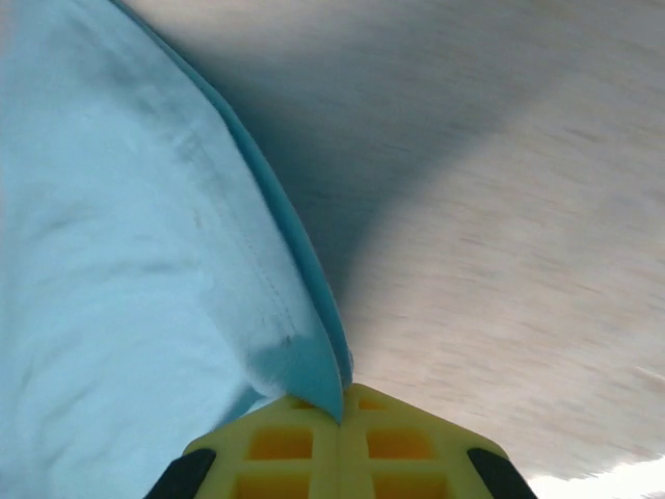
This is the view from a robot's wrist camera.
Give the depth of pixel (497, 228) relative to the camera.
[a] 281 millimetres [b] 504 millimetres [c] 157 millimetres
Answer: c
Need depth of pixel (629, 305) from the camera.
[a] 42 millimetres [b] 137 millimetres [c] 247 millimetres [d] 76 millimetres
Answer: b
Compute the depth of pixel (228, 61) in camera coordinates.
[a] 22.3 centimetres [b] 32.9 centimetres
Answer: a
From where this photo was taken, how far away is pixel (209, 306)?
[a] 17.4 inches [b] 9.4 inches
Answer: b
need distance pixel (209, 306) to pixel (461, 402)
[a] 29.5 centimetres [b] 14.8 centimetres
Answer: b
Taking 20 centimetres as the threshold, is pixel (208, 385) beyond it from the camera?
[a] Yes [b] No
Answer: a
